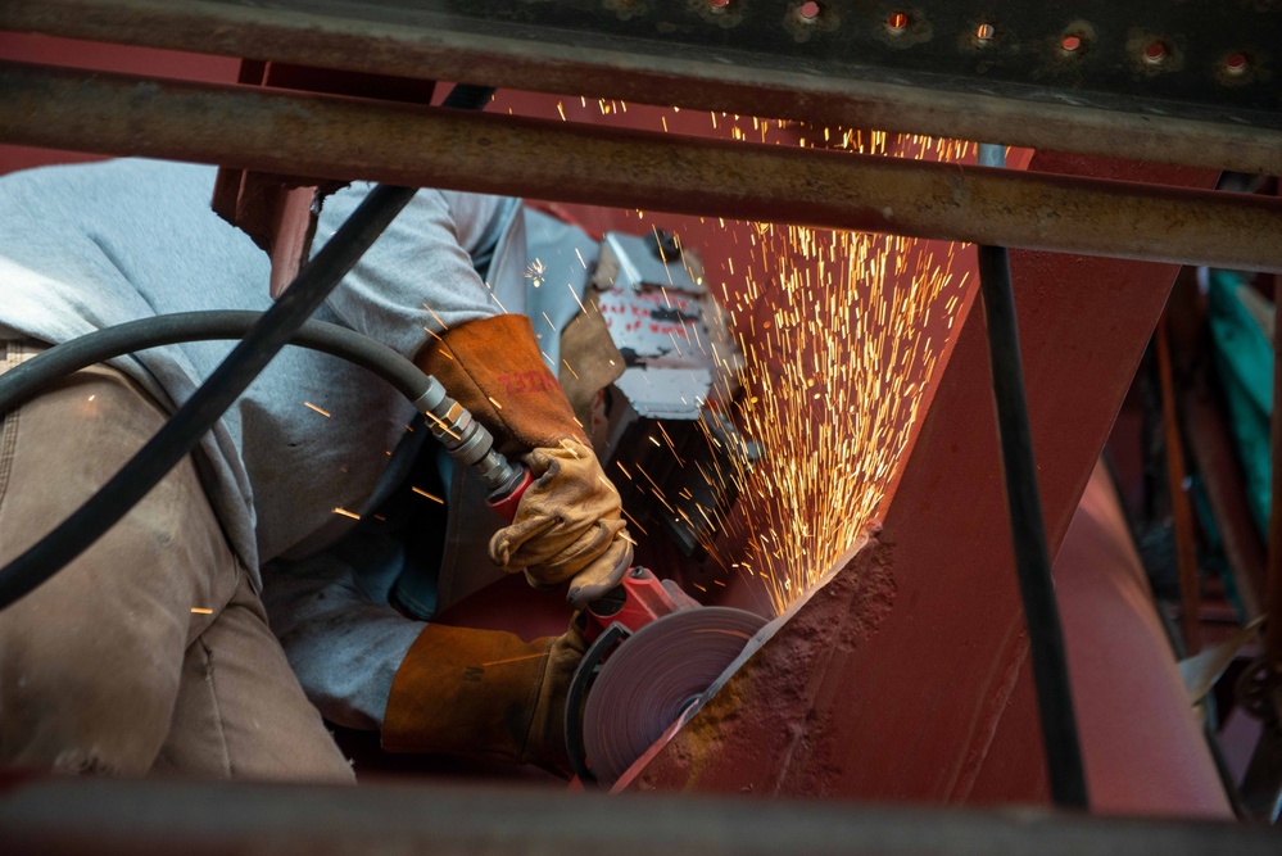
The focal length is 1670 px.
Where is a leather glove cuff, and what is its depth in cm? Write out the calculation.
Location: (503, 383)
Endpoints: (447, 330), (585, 443)
Span in the image = sqrt((585 - 447)^2 + (443 - 330)^2) = 178 px
Physical span: about 16.7 cm
Distance = focal length * physical span / span in the image = 1670 * 16.7 / 178 = 156.7 cm
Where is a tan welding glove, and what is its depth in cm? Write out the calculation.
Location: (551, 453)
Endpoints: (474, 322), (599, 594)
Span in the image = sqrt((599 - 474)^2 + (594 - 322)^2) = 299 px
Physical span: about 27.4 cm
Distance = focal length * physical span / span in the image = 1670 * 27.4 / 299 = 153.0 cm
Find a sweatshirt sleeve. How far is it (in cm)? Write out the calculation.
Location: (415, 267)
Endpoints: (339, 316), (502, 209)
Span in the image = sqrt((502 - 339)^2 + (316 - 209)^2) = 195 px
Physical span: about 18.8 cm
Distance = focal length * physical span / span in the image = 1670 * 18.8 / 195 = 161.0 cm
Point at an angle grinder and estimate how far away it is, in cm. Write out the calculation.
Location: (637, 660)
Endpoints: (524, 467), (657, 739)
Span in the image = sqrt((657 - 524)^2 + (739 - 467)^2) = 303 px
Physical span: about 25.3 cm
Distance = focal length * physical span / span in the image = 1670 * 25.3 / 303 = 139.4 cm
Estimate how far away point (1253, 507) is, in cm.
227.0
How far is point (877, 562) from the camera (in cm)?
130.1
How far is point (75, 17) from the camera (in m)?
0.950
